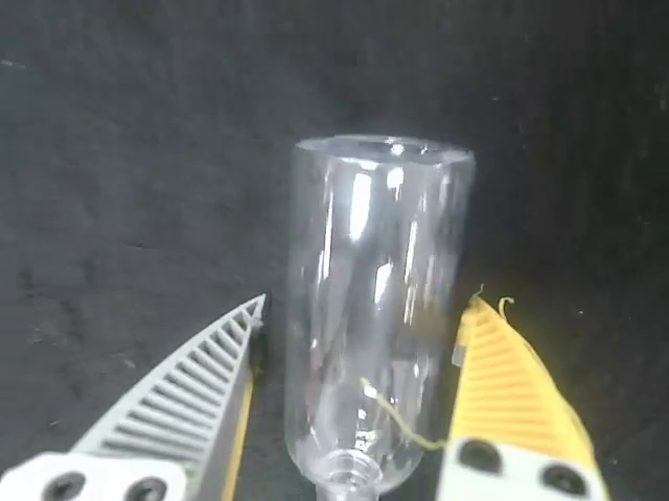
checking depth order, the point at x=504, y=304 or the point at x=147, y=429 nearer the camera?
The point at x=147, y=429.

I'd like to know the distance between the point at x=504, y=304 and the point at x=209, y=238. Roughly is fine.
About 91 millimetres.

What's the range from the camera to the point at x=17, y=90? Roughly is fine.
About 140 millimetres.

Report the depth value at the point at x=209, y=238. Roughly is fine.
About 143 millimetres.

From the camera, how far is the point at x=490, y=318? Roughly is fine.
About 119 millimetres.

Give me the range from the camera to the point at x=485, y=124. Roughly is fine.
About 130 millimetres.

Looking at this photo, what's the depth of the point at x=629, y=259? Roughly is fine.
About 137 millimetres.

